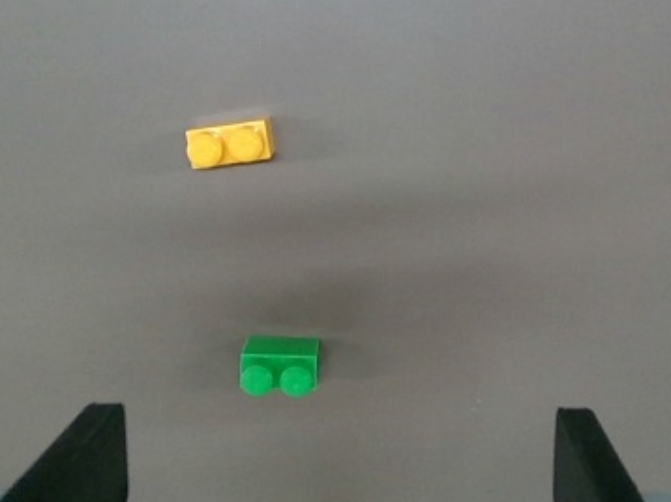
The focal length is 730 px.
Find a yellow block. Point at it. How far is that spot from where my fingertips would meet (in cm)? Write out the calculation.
Where the fingertips would meet: at (344, 423), depth: about 16.4 cm
Yellow block: at (244, 141), depth: about 56.1 cm
Ahead = object depth - fingertip depth = 56.1 - 16.4 = 39.7 cm
Right of the fingertips: about -10.2 cm
Down from the fingertips: about -6.8 cm
Total distance = sqrt(ahead^2 + right^2 + down^2) = sqrt(39.7^2 + (-10.2)^2 + (-6.8)^2) = 41.5 cm
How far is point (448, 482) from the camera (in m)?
0.665
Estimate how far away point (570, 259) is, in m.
0.638
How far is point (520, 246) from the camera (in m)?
0.634
